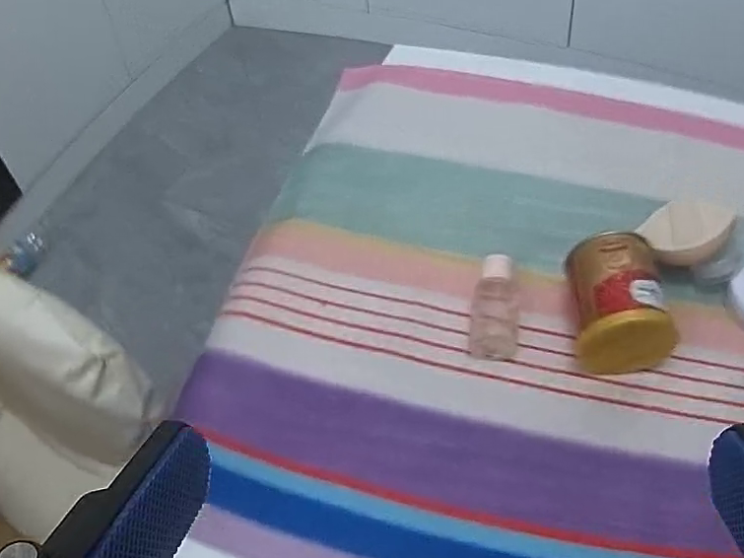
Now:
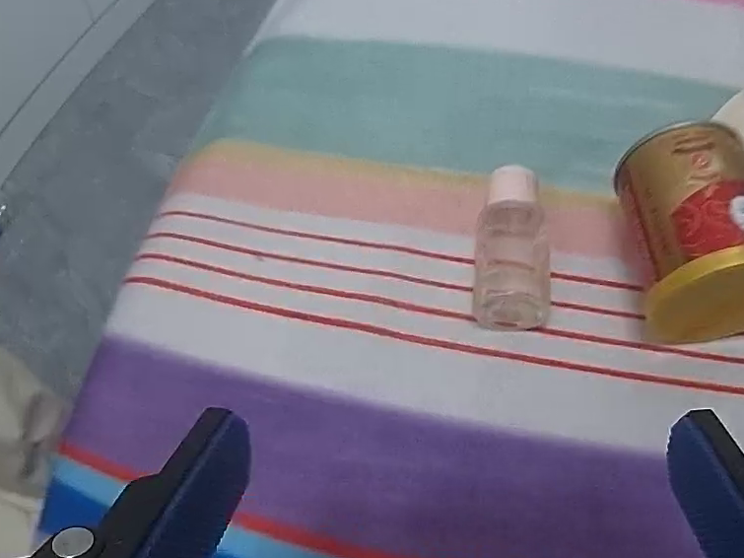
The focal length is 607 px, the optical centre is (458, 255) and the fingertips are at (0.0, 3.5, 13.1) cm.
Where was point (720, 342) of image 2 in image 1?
[629, 375]
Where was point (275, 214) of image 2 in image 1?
[332, 274]
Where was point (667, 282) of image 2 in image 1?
[586, 332]
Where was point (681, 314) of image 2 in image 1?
[598, 355]
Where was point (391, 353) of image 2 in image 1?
[409, 370]
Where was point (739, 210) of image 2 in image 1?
[636, 288]
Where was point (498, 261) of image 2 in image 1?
[485, 316]
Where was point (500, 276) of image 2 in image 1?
[485, 325]
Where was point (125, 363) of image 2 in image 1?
[222, 369]
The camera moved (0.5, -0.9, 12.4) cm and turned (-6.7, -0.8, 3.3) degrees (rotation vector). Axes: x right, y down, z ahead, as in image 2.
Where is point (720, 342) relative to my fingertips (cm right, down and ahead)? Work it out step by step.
In image 1: (629, 375)
Lens distortion: too large to triangulate
Depth by eye ≈ 21.4 cm
Right of the camera ≈ 10.0 cm
Down from the camera ≈ 3.3 cm
From the fingertips = (right, down, depth) − fingertips = (10.0, 3.3, 21.4) − (0.0, 3.5, 13.1) = (10.0, -0.2, 8.3) cm
Is that point where the fingertips would close? no
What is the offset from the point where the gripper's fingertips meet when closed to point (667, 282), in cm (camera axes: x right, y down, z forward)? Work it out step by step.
In image 1: (586, 332)
Lens distortion: too large to triangulate
Depth by eye ≈ 18.3 cm
Right of the camera ≈ 6.6 cm
Down from the camera ≈ 0.9 cm
From the fingertips = (right, down, depth) − fingertips = (6.6, 0.9, 18.3) − (0.0, 3.5, 13.1) = (6.6, -2.6, 5.2) cm
Is that point where the fingertips would close? no
